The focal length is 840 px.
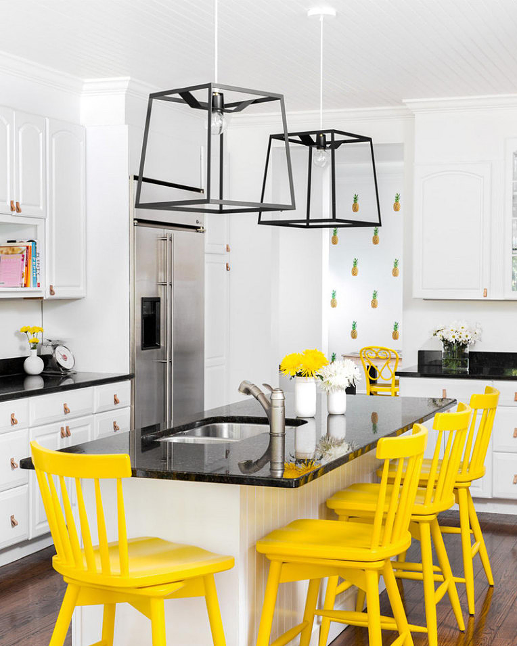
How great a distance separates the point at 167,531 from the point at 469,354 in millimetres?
3718

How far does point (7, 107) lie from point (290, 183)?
262 centimetres

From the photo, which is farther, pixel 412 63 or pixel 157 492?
pixel 412 63

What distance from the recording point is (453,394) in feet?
17.8

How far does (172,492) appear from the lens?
2.70 metres

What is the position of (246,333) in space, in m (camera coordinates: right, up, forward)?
(-0.09, -0.08, 6.42)

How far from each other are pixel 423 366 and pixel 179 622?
3.55m

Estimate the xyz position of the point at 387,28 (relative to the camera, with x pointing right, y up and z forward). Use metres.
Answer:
(0.64, 1.46, 4.12)

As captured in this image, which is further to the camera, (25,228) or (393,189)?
(393,189)

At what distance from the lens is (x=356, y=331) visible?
35.3 ft

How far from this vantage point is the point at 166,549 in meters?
2.56

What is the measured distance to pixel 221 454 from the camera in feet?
9.00

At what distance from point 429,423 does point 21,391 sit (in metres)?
2.23

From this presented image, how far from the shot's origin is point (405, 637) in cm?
284

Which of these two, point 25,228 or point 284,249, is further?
point 284,249

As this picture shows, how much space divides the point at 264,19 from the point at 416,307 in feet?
9.00

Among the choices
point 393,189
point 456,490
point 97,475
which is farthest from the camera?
point 393,189

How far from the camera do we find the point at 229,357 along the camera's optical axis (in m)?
6.44

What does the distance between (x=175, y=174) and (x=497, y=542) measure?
3.12 m

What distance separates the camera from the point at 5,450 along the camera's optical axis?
166 inches

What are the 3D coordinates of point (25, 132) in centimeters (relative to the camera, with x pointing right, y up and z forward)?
(-132, 108, 473)

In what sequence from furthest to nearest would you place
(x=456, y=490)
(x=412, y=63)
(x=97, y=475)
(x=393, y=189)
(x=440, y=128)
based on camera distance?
1. (x=393, y=189)
2. (x=440, y=128)
3. (x=412, y=63)
4. (x=456, y=490)
5. (x=97, y=475)

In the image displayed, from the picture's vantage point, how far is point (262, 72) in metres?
4.96
